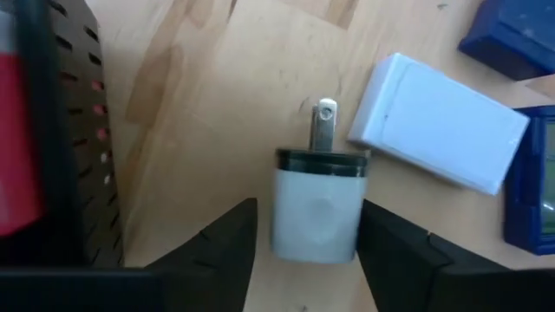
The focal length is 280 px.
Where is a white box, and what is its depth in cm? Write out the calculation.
Location: (427, 120)
Edges: (365, 93), (512, 156)
Size in the image = √((512 - 365)² + (156 - 93)²) = 160 px
True size ≈ 6.2 cm
Depth = focal length · true size / size in the image = 280 · 6.2 / 160 = 10.8 cm
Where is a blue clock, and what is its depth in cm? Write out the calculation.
Location: (529, 226)
Edges: (529, 107), (529, 250)
Size in the image = 250 - 107 = 143 px
True size ≈ 6.0 cm
Depth = focal length · true size / size in the image = 280 · 6.0 / 143 = 11.7 cm
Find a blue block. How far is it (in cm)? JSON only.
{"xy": [509, 40], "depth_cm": 10.5}
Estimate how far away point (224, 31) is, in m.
0.104
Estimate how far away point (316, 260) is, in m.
0.087
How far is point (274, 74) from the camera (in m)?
0.108
